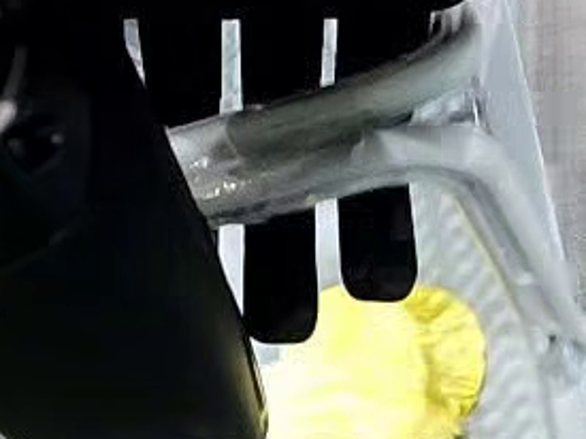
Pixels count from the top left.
Pixel (420, 169) is how far from the camera in cm? Its depth is about 9.1 cm.
Pixel (444, 24) is how far from the camera in cm? Its depth is about 9.1 cm.
Pixel (280, 335) is how far from the camera in cm? Its depth is about 13.3 cm.
Pixel (201, 203) is how far from the camera in cm? Its depth is about 9.4 cm.
Pixel (563, 86) is how far from the camera in cm? Its depth is about 77.8 cm.
